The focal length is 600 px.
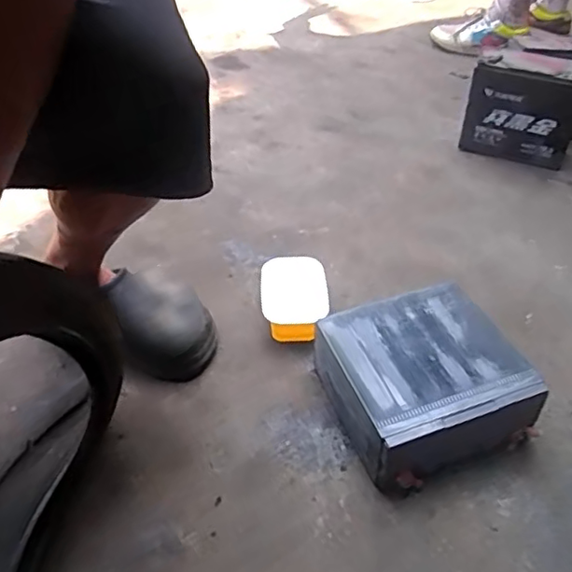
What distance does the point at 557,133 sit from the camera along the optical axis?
1.007 metres

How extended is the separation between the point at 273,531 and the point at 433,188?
0.644 m

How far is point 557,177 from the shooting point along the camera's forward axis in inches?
40.99

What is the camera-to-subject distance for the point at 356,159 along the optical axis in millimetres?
1097

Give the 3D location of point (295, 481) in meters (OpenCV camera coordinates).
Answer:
(0.010, 0.192, 0.616)

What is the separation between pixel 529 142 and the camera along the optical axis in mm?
1031

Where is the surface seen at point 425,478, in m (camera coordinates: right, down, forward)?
(0.139, 0.188, 0.609)

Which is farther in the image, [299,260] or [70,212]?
[299,260]

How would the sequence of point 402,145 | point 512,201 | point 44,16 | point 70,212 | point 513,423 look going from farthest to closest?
1. point 402,145
2. point 512,201
3. point 513,423
4. point 70,212
5. point 44,16

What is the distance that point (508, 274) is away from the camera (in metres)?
0.847

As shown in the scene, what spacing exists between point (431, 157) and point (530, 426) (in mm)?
603

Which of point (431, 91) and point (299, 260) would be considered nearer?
point (299, 260)

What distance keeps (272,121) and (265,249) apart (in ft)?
1.366

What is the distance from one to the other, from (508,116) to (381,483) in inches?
27.56

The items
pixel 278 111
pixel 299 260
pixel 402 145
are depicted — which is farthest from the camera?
pixel 278 111

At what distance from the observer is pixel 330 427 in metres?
0.659

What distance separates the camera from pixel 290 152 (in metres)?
1.097

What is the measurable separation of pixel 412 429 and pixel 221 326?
11.74 inches

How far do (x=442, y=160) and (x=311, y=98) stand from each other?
1.228ft

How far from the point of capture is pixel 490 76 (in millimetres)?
990

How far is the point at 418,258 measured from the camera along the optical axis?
0.875 metres

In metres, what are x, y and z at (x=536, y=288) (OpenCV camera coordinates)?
(0.353, 0.002, 0.831)

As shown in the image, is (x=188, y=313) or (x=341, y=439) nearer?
(x=341, y=439)
